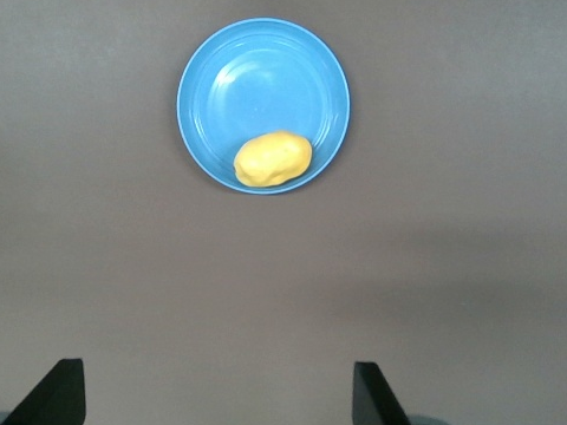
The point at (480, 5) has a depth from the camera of 53 cm.
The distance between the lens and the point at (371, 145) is 56 cm.
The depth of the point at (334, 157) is 56 cm.
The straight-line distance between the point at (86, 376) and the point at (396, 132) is 52 cm.
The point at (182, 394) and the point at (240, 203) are 28 cm apart.
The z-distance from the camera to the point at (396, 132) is 56 cm.
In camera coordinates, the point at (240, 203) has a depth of 57 cm.
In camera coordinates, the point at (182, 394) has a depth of 63 cm.
